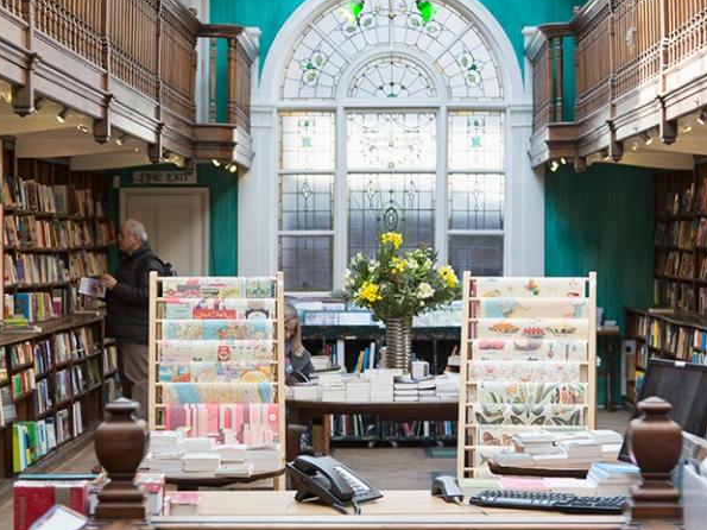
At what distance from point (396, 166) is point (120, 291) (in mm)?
5015

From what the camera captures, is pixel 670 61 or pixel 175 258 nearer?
pixel 670 61

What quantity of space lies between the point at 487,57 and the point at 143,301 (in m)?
5.83

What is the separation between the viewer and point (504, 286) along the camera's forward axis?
6.23 m

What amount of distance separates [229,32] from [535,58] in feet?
11.0

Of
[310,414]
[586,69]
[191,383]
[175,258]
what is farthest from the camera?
[175,258]

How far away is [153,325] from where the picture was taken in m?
6.17

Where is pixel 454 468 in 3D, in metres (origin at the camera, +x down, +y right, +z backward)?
(1.64, 0.81, -10.08)

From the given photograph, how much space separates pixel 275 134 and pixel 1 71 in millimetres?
7854

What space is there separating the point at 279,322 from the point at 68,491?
2529 millimetres

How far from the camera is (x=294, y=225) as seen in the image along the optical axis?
1419 centimetres

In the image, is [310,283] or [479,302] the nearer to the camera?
[479,302]

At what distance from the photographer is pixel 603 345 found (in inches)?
535

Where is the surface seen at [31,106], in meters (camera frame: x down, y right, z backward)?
(-0.82, -1.67, -6.61)

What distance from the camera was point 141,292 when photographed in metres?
9.83

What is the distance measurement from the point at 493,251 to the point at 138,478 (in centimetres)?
1028

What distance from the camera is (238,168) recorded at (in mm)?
13767

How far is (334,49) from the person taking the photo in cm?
1409

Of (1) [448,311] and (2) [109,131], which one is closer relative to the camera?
(2) [109,131]

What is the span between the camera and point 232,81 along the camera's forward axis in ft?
41.0

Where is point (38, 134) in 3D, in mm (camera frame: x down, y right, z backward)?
(-1062, -2570, -10389)

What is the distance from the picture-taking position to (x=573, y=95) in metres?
13.7

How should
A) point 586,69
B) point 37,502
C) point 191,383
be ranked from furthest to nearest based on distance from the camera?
point 586,69
point 191,383
point 37,502
